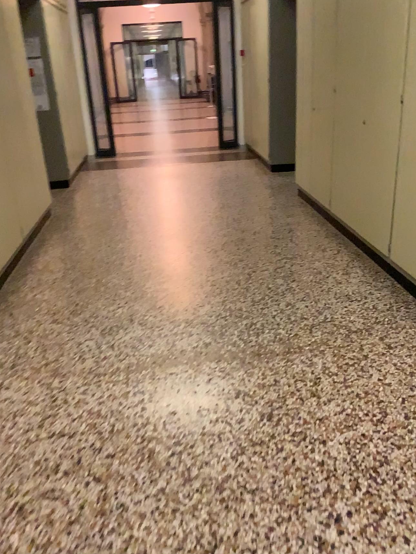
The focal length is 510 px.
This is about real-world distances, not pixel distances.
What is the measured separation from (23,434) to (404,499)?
1512 mm

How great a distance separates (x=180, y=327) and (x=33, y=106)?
119 inches

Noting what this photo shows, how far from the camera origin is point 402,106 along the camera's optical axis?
302cm

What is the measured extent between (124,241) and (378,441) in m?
2.95

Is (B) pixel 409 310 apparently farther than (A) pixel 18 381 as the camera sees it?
Yes

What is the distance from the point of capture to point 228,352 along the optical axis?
273cm

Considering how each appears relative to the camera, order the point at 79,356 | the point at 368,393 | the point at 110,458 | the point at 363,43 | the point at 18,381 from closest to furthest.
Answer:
1. the point at 110,458
2. the point at 368,393
3. the point at 18,381
4. the point at 79,356
5. the point at 363,43

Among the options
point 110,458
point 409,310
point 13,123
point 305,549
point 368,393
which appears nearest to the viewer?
point 305,549

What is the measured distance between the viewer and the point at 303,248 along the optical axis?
407 centimetres

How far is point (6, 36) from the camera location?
12.7 ft

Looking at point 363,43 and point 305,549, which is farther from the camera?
point 363,43

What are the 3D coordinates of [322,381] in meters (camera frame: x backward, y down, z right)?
(-2.43, 0.49, 0.54)

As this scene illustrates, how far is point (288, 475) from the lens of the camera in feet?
6.21

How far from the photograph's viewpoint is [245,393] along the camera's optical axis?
238 centimetres

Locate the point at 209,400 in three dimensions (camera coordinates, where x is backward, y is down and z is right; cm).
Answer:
(-235, 56, 1)

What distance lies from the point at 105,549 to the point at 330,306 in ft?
6.43

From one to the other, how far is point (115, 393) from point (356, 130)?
2.60 metres

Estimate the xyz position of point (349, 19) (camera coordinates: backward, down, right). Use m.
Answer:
(-3.74, -1.90, 1.04)

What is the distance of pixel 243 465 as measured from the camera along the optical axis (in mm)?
1952

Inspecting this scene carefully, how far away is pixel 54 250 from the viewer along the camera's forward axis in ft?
14.1

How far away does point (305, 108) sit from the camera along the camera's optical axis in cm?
466

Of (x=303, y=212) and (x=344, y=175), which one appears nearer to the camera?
(x=344, y=175)

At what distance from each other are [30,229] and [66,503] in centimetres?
296
